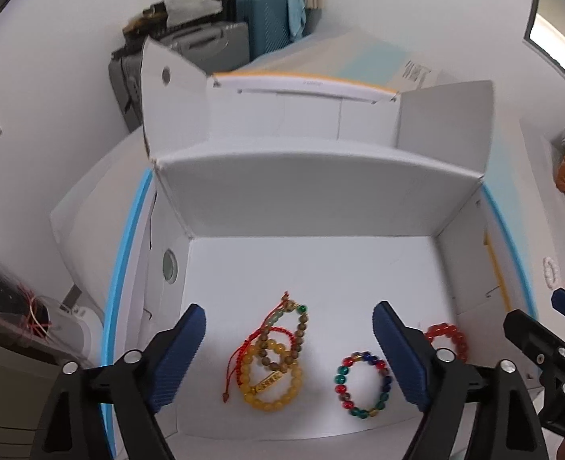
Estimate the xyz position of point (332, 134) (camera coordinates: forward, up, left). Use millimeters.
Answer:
(399, 167, -86)

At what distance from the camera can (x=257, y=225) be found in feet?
0.880

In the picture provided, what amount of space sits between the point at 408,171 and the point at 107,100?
918 mm

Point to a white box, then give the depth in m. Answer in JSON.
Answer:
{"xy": [314, 261], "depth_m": 0.272}

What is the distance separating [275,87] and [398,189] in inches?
10.77

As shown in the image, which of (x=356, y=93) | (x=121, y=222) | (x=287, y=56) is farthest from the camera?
(x=287, y=56)

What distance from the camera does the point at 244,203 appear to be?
0.782 ft

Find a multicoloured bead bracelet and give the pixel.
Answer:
(340, 380)

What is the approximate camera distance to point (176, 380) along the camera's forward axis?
0.073 meters

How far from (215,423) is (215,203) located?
0.216 metres

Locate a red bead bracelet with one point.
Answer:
[450,329]

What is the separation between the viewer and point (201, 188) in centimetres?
21.7

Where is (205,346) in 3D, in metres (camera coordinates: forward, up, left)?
(0.217, -0.114, 0.077)

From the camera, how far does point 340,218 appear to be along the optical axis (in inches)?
10.39

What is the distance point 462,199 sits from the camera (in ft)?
0.750

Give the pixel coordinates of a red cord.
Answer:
(239, 356)

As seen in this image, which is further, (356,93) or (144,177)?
(356,93)

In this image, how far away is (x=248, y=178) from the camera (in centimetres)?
21.2

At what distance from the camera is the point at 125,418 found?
0.041 m

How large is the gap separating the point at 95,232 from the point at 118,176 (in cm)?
11.1

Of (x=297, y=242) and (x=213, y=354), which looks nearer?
(x=213, y=354)
